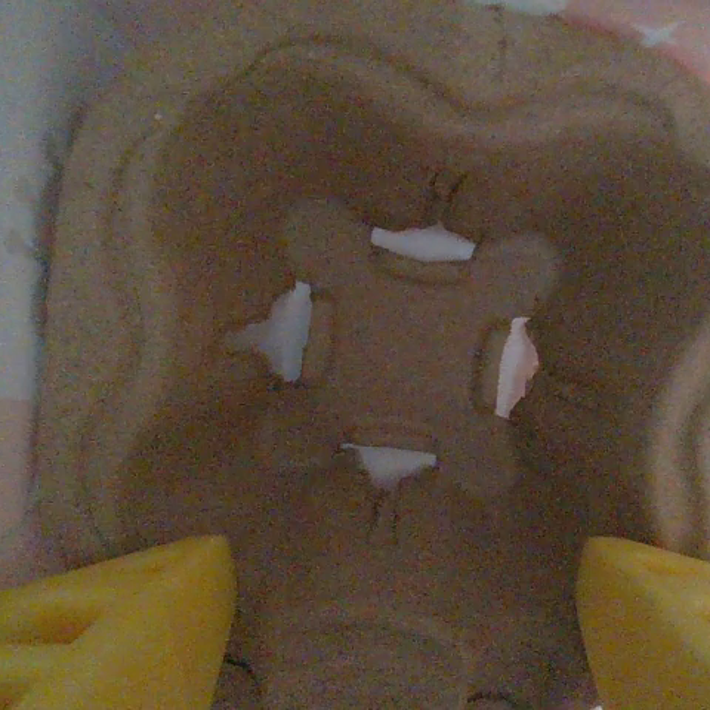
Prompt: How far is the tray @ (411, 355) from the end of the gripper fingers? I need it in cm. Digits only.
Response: 4.5

